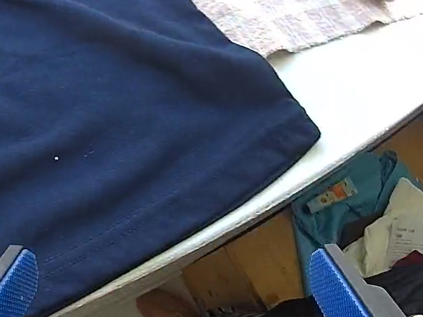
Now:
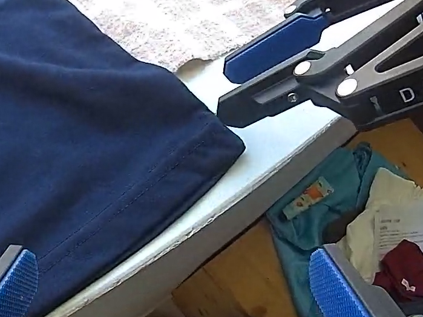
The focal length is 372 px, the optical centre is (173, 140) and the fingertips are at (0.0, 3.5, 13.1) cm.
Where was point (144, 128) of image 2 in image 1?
[237, 105]
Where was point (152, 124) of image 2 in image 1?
[244, 103]
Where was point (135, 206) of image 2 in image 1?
[225, 176]
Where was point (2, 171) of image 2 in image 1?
[100, 127]
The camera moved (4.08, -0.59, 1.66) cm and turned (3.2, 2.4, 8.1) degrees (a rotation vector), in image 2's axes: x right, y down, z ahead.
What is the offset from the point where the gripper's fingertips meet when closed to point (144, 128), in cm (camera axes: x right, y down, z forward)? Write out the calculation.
In image 1: (237, 105)
Lens distortion: small
Without the rotation = (237, 105) rotated by (-3.2, -2.4, -8.1) degrees = (217, 118)
Shift in x = 217 − 144 = 73 px
Pixels from centre = 217 − 173 = 44 px
Depth = (focal length × move right − pixels from centre × move ahead) ÷ shift = (372 × 4.08 − 44 × 1.66) ÷ 73 = (1517.76 − 73.04) ÷ 73 = 1444.72 ÷ 73 = 19.8 cm
Right of the camera = (x − centre x) × depth ÷ focal length = (144 − 173) × 19.8 ÷ 372 = -1.5 cm
Down from the camera = (y − centre y) × depth ÷ focal length = (128 − 140) × 19.8 ÷ 372 = -0.6 cm
From the fingertips = (right, down, depth) − fingertips = (-1.5, -0.6, 19.8) − (0.0, 3.5, 13.1) = (-1.5, -4.1, 6.7) cm
Would closing now pinch that exact spot? no
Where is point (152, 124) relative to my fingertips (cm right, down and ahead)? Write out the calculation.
In image 1: (244, 103)
Lens distortion: small
Without the rotation = (244, 103) rotated by (-3.2, -2.4, -8.1) degrees = (223, 116)
Shift in x = 223 − 152 = 71 px
Pixels from centre = 223 − 173 = 50 px
Depth = (focal length × move right − pixels from centre × move ahead) ÷ shift = (372 × 4.08 − 50 × 1.66) ÷ 71 = (1517.76 − 83) ÷ 71 = 1434.76 ÷ 71 = 20.2 cm
Right of the camera = (x − centre x) × depth ÷ focal length = (152 − 173) × 20.2 ÷ 372 = -1.1 cm
Down from the camera = (y − centre y) × depth ÷ focal length = (124 − 140) × 20.2 ÷ 372 = -0.9 cm
From the fingertips = (right, down, depth) − fingertips = (-1.1, -0.9, 20.2) − (0.0, 3.5, 13.1) = (-1.1, -4.4, 7.1) cm
Would closing now pinch that exact spot? no
